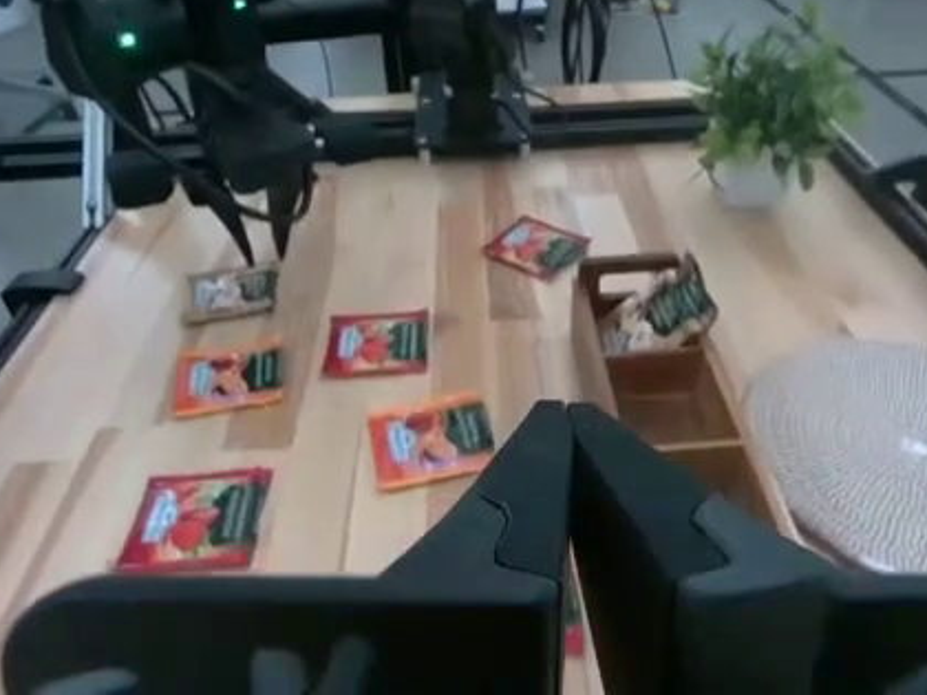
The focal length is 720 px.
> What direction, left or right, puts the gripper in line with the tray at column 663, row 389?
Looks like right.
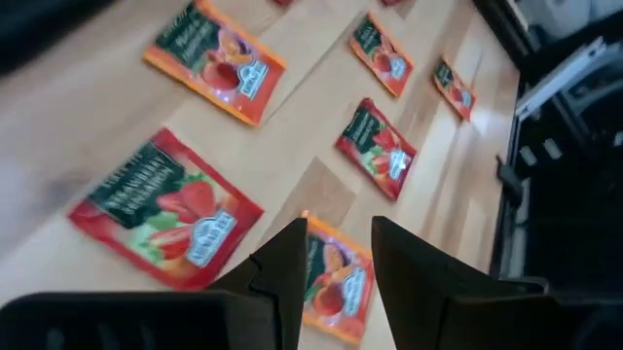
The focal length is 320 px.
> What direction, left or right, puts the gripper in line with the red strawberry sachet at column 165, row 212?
Looks like left.
